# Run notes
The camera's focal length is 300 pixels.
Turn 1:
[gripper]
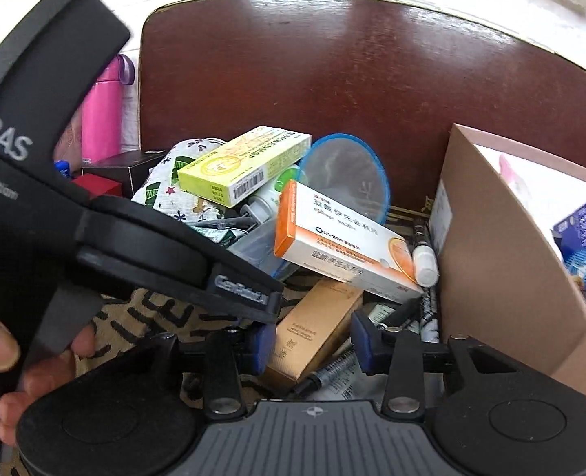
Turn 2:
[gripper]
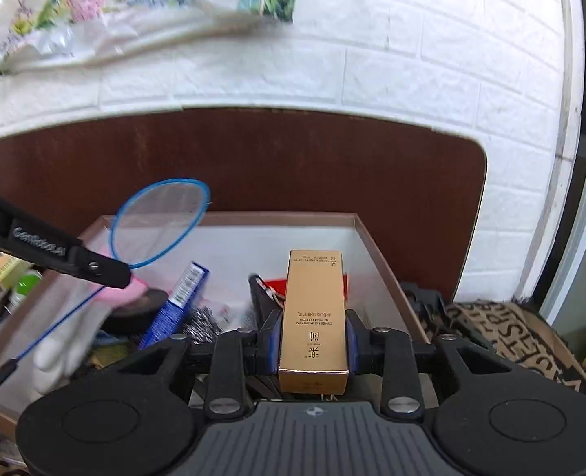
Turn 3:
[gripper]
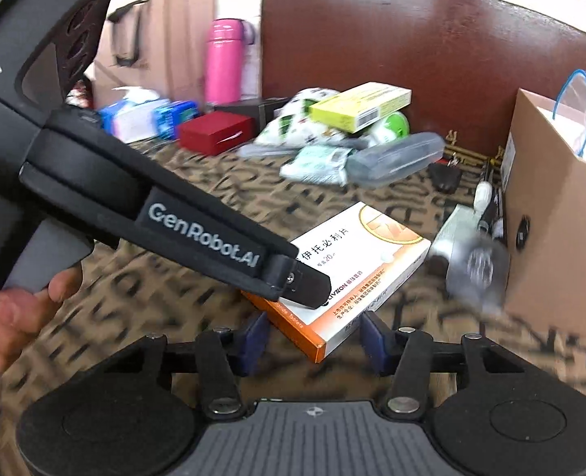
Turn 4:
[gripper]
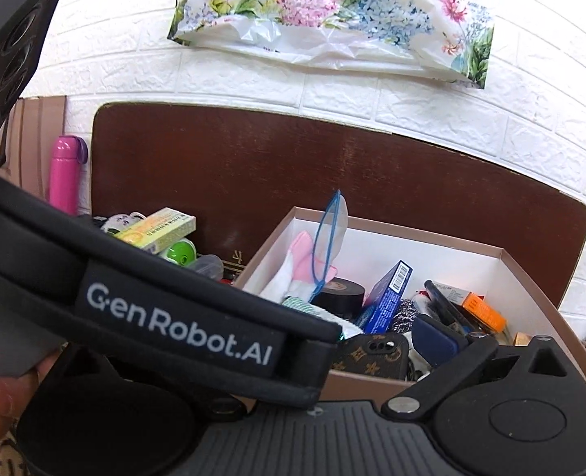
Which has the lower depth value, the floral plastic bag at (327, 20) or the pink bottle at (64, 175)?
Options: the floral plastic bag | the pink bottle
the floral plastic bag
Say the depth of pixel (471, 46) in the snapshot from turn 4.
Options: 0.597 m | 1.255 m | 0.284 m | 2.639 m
0.284 m
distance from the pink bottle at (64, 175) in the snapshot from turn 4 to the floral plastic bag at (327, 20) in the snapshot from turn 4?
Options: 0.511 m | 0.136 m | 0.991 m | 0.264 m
0.511 m
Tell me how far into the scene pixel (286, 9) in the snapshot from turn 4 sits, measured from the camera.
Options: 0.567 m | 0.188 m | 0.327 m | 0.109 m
0.327 m
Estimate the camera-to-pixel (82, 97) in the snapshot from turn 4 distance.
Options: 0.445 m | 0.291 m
0.445 m
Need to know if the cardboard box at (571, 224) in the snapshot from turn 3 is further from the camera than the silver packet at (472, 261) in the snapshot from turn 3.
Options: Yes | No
No
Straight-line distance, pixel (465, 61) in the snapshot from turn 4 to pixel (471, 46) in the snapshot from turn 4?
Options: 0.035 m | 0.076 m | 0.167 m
0.035 m
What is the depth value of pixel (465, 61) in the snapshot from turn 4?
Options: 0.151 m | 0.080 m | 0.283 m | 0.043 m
0.283 m
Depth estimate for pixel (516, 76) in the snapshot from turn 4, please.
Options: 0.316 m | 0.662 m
0.316 m
